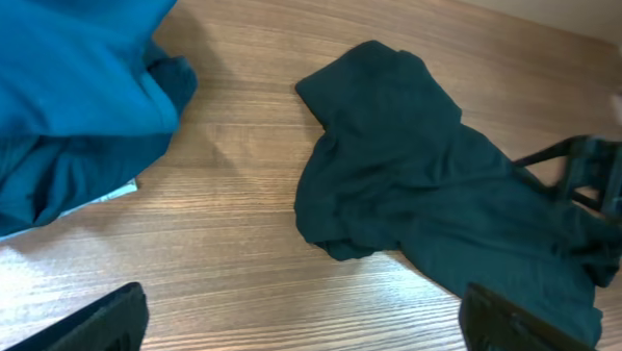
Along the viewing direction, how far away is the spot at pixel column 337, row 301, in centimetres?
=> Approximately 38.6 centimetres.
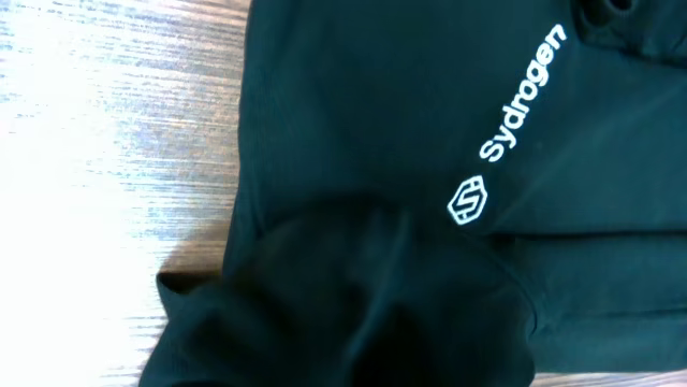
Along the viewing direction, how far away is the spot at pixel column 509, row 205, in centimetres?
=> Approximately 17.5 centimetres.
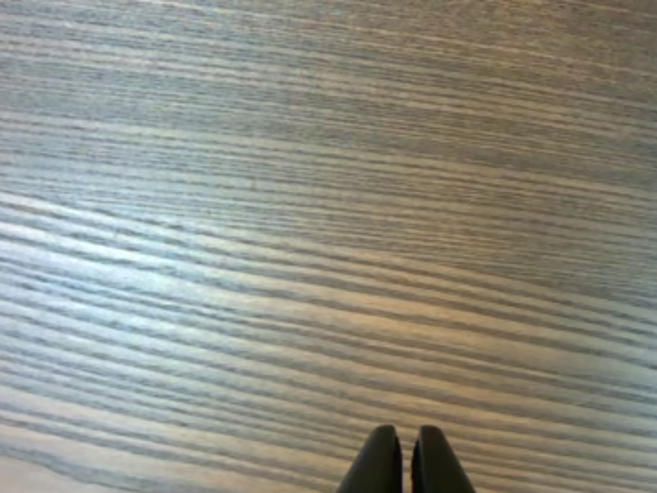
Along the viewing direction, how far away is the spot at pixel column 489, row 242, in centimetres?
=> Approximately 18.5 centimetres.
